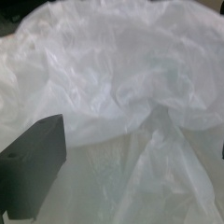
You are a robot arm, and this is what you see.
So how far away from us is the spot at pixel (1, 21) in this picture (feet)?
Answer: Around 5.3 feet
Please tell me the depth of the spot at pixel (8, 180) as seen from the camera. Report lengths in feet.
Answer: Around 0.2 feet
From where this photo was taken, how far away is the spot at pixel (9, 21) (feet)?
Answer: Around 5.3 feet
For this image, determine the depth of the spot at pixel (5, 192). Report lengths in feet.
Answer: Around 0.2 feet
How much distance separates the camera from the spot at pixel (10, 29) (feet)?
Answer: Around 5.2 feet
